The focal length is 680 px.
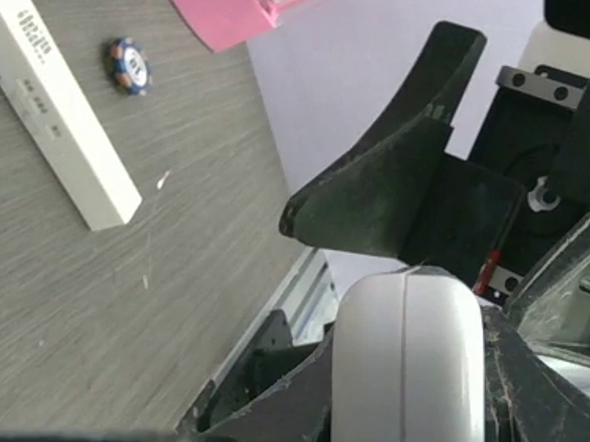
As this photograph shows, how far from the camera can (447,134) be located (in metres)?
0.273

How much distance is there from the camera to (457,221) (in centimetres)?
27.0

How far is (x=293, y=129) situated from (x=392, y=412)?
2.529ft

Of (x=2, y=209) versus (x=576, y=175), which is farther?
(x=2, y=209)

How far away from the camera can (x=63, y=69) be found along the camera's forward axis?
410mm

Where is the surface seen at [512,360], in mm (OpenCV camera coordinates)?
(33, 21, 99)

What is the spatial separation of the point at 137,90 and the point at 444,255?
0.311 metres

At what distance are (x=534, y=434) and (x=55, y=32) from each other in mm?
443

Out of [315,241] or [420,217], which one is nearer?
[315,241]

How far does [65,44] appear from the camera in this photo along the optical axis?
463mm

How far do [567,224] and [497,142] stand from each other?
0.156 ft

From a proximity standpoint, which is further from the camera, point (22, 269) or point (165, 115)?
point (165, 115)

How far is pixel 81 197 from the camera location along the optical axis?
16.98 inches

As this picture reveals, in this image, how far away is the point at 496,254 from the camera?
263 mm

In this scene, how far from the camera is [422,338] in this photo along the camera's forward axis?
6.9cm

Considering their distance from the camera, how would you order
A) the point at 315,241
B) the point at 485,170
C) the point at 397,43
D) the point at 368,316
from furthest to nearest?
1. the point at 397,43
2. the point at 485,170
3. the point at 315,241
4. the point at 368,316

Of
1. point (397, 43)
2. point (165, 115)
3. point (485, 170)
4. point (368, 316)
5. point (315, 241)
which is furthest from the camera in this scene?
point (397, 43)

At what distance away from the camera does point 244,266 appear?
2.139ft

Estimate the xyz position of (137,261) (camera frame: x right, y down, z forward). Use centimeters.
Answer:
(-10.1, 2.8, 48.6)

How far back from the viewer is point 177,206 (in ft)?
1.825

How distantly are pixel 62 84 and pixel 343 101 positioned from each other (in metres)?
0.455

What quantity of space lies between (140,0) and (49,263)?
257 millimetres

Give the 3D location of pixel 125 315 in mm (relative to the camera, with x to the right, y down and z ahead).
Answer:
(-104, 60, 461)
